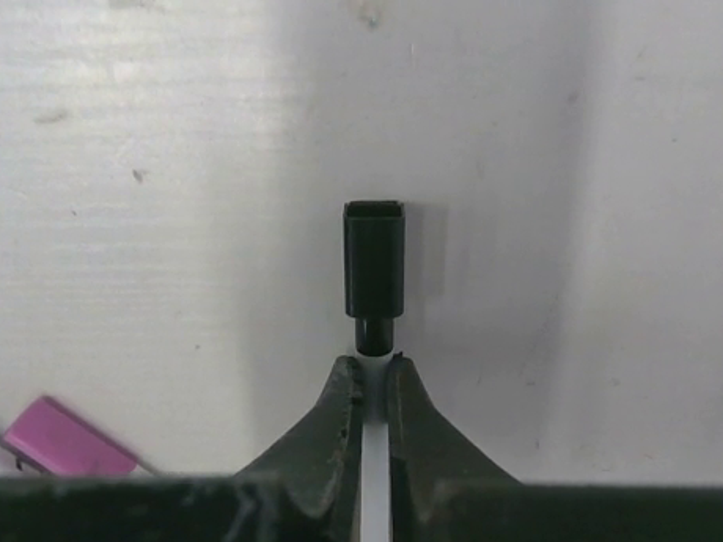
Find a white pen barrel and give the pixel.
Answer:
[378, 439]

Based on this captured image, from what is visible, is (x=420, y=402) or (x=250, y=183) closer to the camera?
(x=420, y=402)

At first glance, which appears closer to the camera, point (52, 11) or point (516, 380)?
point (52, 11)

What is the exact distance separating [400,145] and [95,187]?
0.223ft

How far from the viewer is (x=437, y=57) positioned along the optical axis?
127 millimetres

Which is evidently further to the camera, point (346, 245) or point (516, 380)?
point (516, 380)

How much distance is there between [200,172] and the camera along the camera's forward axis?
0.136 m

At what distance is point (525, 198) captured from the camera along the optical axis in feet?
0.447

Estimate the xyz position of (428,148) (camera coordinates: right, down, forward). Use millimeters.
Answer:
(15, -26, 133)

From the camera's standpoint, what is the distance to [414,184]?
5.35 inches

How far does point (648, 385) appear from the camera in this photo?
0.497 feet

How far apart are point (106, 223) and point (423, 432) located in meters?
0.089

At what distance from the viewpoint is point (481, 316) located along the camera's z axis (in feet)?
0.480

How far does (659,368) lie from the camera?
150 millimetres

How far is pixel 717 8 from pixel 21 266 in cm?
16.1

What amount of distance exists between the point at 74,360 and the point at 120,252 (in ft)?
0.106

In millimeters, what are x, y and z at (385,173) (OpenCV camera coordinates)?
(5, -21, 135)

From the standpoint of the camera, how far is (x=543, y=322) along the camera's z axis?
5.76 inches
